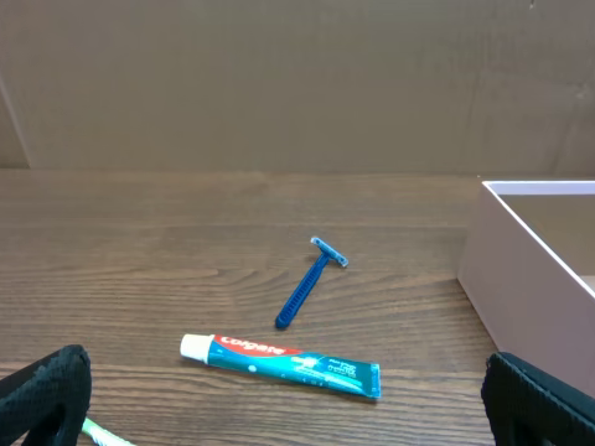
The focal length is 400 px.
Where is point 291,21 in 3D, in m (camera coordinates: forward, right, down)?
(0.510, -0.007, -0.256)

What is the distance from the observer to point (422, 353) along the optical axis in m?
0.311

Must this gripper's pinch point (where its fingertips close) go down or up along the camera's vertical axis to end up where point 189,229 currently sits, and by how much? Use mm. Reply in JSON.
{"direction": "up", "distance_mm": 26}

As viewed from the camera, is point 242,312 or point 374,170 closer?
point 242,312

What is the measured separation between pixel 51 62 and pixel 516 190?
589 millimetres

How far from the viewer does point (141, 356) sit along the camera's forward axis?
1.000ft

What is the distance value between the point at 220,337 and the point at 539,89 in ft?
1.753

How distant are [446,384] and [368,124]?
0.388 m

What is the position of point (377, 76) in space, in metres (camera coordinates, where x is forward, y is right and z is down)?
(0.543, 0.107, -0.198)

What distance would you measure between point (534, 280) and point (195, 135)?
47.6cm

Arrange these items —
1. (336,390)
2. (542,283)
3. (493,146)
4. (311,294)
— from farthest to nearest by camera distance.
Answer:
(493,146), (311,294), (336,390), (542,283)

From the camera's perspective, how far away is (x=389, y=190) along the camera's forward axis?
22.15 inches

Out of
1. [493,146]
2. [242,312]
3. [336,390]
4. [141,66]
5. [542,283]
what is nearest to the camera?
[542,283]

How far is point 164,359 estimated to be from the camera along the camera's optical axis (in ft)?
0.993

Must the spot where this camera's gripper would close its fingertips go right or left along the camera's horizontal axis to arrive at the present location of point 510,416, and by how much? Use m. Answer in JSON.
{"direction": "right", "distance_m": 0.047}

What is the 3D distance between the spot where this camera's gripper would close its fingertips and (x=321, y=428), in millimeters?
189

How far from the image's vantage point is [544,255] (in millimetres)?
254

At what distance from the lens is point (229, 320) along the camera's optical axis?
341 mm

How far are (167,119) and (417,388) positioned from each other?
1.575 feet

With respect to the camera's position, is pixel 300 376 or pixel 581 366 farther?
pixel 300 376

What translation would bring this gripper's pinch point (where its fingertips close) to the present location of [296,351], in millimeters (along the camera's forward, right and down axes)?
(195, 2, 59)

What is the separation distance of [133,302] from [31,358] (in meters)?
0.086

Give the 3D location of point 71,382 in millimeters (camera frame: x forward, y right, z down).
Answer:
(86, -49, 35)

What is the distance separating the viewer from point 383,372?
0.295 metres

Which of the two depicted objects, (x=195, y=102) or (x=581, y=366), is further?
(x=195, y=102)

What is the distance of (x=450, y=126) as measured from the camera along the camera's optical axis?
1.898 feet

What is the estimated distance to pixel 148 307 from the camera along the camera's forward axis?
0.352 metres
